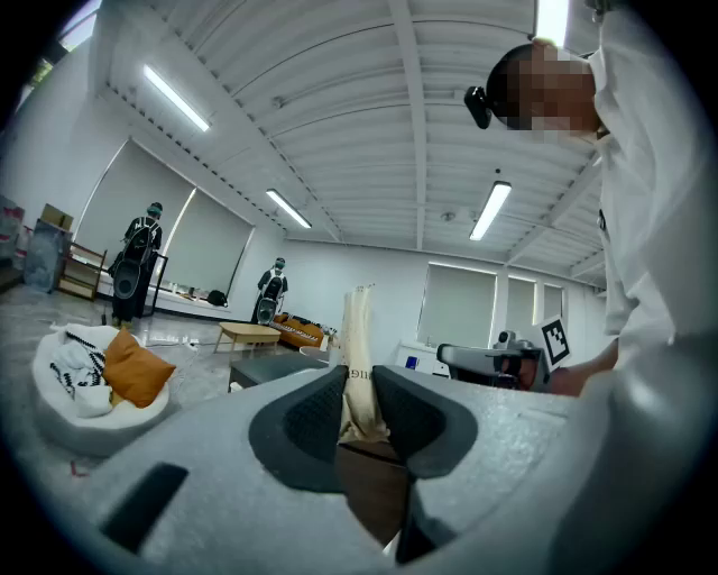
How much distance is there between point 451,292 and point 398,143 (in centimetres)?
299.5

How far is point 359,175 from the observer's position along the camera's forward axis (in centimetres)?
220.1

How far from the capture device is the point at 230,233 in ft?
11.562

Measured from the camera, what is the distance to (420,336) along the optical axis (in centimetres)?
332.4

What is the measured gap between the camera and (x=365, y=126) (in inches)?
56.46

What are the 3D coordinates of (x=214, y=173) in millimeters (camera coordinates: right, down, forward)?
(-3026, -2288, 2541)

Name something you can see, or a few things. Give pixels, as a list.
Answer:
- tube (358, 359)

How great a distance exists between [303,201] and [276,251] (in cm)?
254.9

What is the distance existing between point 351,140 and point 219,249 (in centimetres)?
378.9

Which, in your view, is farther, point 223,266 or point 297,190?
point 223,266

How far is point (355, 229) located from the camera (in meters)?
3.821

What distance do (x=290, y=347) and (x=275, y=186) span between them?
3354 millimetres

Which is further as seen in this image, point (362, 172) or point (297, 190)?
point (297, 190)

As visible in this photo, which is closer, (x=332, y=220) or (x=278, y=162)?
(x=278, y=162)

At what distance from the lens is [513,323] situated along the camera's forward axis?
9.265ft

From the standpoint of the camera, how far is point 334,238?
401.1cm

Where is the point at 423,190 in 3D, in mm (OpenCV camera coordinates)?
(826, -1178, 1939)

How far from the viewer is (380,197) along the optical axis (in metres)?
2.547
